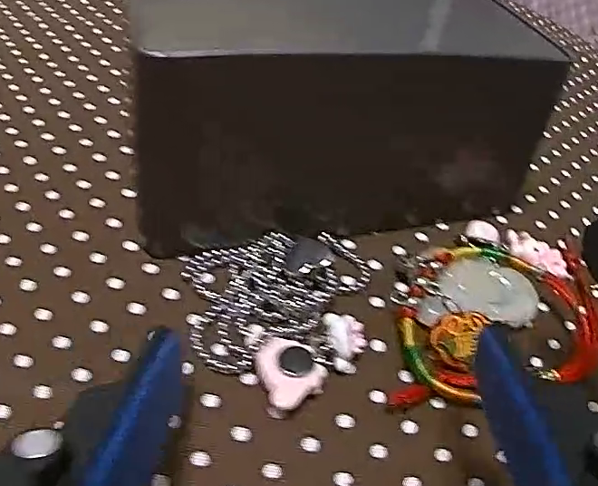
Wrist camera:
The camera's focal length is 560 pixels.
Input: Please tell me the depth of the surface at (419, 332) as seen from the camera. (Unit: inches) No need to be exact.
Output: Roughly 6 in.
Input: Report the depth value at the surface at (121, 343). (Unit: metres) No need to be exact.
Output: Roughly 0.14 m.
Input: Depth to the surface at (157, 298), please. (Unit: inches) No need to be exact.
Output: Roughly 6 in.
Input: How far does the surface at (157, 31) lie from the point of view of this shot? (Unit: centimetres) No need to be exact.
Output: Roughly 13 cm.
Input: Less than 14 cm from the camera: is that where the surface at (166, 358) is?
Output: Yes.
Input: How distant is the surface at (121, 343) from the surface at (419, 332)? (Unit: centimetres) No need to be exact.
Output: Roughly 8 cm.
